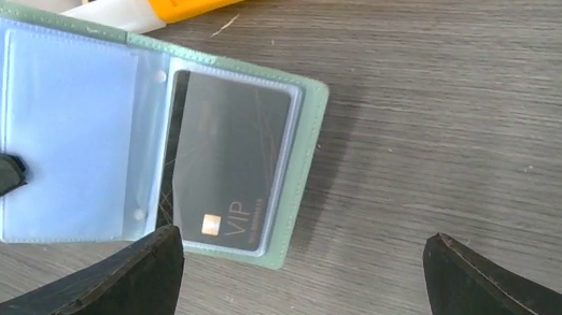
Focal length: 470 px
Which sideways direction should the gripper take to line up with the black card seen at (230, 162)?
left

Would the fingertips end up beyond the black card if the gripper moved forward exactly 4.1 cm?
no

